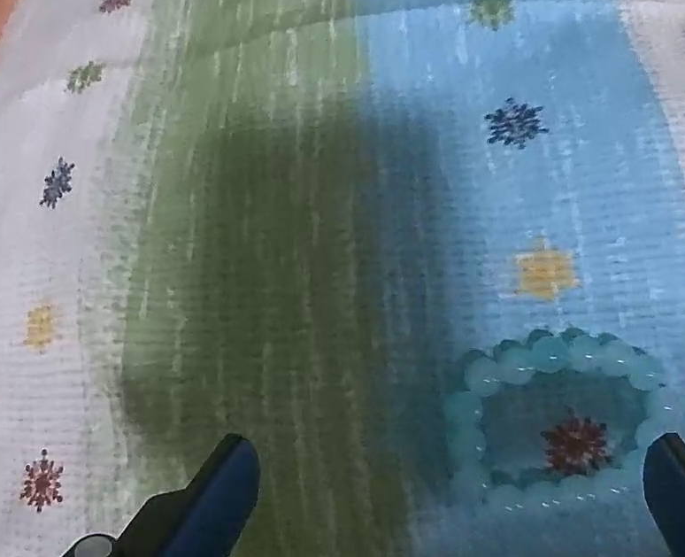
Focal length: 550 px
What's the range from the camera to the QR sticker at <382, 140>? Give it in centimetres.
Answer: There isn't a QR sticker in this view.
From this vantage point, how far off is the striped cloth at <282, 88>? Give it in centimetres.
Answer: 21 centimetres
